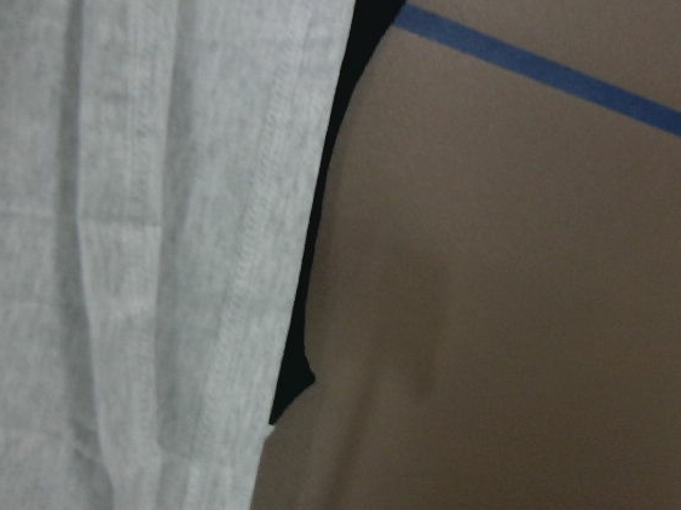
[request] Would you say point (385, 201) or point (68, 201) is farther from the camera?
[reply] Point (385, 201)
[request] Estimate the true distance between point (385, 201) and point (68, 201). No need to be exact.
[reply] 10cm
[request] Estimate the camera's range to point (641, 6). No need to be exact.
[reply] 23cm
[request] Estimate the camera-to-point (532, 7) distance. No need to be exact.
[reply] 21cm
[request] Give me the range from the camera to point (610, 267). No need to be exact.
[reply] 23cm
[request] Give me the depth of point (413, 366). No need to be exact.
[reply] 21cm
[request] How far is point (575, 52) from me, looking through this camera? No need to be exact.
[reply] 22cm
